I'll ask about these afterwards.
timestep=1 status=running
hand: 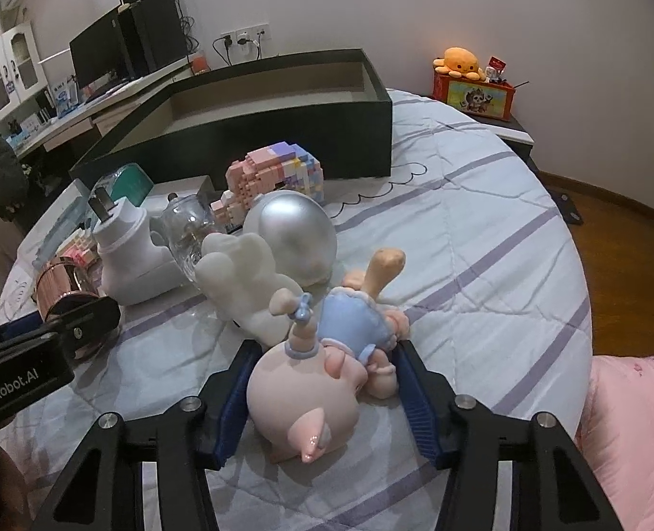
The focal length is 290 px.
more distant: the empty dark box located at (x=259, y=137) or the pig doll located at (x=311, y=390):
the empty dark box
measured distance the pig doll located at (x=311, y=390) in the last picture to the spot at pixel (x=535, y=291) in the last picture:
4.9 in
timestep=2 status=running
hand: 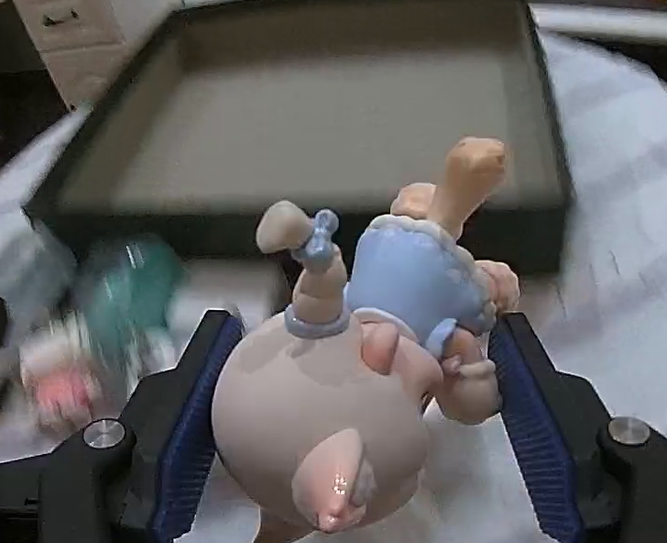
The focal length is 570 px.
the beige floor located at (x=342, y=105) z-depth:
14.4 in
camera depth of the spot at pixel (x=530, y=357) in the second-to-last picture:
4.1 in
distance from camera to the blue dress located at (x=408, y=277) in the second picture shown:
4.6 in
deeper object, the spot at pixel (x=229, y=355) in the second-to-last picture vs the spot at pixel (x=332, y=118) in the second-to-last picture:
the spot at pixel (x=332, y=118) in the second-to-last picture
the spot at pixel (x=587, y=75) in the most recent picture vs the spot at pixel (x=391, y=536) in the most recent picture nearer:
the spot at pixel (x=391, y=536) in the most recent picture
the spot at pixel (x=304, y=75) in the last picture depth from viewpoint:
15.7 in
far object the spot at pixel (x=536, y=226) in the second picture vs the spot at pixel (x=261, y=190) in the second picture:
the spot at pixel (x=261, y=190) in the second picture
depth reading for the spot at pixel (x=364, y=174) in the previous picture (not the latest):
7.8 in
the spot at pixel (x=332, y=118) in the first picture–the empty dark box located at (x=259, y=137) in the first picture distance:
1.9 in
